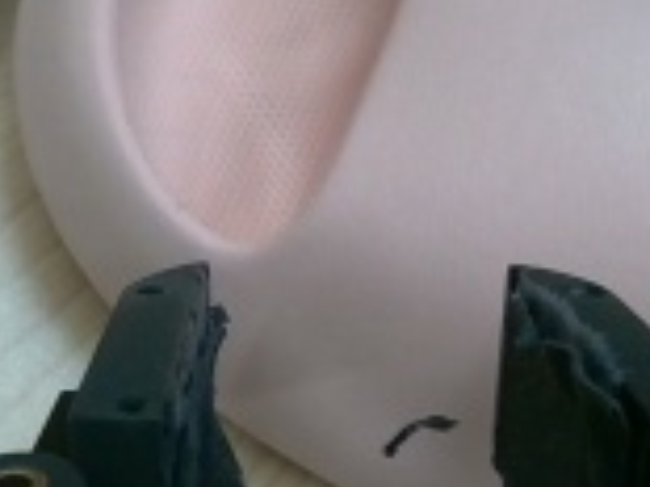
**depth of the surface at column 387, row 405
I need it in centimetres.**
The surface at column 387, row 405 is at a depth of 14.7 centimetres.

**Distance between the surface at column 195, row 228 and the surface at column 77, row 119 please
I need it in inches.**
The segment joining the surface at column 195, row 228 and the surface at column 77, row 119 has a length of 1.1 inches.

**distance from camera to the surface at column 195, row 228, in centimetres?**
The distance from the camera to the surface at column 195, row 228 is 14.4 centimetres.

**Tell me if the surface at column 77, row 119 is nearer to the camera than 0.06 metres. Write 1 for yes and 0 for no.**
0

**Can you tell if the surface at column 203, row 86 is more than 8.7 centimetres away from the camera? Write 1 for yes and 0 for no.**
1

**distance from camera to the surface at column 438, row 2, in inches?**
From the lens, the surface at column 438, row 2 is about 5.8 inches away.

